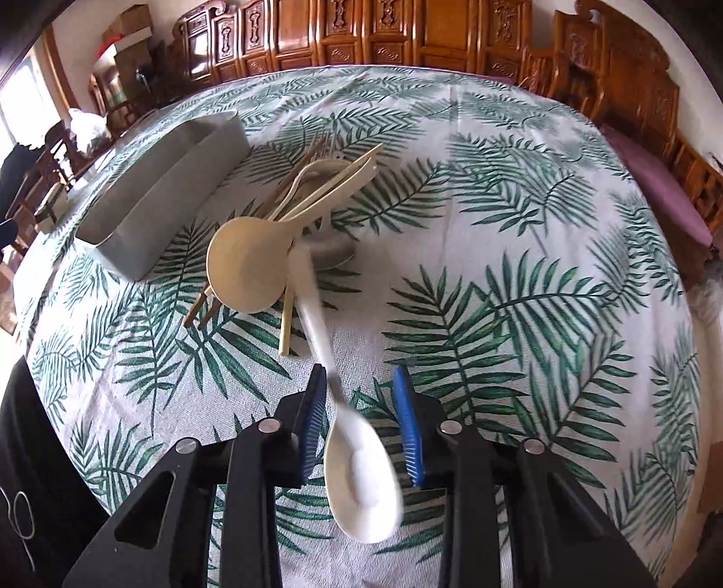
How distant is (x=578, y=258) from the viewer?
6.50 inches

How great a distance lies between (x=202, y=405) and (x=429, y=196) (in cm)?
21.5

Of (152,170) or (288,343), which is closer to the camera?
(288,343)

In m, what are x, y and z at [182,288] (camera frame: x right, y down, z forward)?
(-0.133, -0.013, 0.179)

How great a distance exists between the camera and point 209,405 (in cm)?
13.5

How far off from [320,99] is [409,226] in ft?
1.06

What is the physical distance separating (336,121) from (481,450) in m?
0.35

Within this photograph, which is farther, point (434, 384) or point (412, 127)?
point (412, 127)

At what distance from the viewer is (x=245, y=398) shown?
5.37 inches

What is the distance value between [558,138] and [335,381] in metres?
0.43

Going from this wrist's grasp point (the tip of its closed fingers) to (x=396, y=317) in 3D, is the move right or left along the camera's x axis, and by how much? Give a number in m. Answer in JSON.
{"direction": "right", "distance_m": 0.019}

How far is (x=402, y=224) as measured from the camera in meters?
0.19

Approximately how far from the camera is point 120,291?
0.19 m

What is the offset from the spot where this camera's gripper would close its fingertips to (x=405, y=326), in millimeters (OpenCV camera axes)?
(24, -25, 22)

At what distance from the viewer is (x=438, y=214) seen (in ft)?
0.63

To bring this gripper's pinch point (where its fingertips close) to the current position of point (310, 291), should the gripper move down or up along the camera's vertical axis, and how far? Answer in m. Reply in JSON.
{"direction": "up", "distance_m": 0.044}

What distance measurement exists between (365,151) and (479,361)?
218 mm

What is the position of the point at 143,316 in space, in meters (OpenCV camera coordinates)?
(-0.169, 0.009, 0.170)

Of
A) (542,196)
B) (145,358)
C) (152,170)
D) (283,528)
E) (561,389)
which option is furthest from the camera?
(152,170)

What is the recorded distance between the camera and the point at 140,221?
0.541ft

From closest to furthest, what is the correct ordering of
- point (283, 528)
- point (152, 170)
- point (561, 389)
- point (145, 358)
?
1. point (283, 528)
2. point (561, 389)
3. point (145, 358)
4. point (152, 170)

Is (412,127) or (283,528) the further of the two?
(412,127)

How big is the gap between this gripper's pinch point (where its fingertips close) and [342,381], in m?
0.01

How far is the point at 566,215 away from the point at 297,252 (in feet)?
0.75

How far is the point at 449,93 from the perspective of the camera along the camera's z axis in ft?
1.11

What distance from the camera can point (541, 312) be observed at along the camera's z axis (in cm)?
14.7

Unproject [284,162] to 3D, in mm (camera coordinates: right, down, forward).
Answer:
(-77, -144, 247)
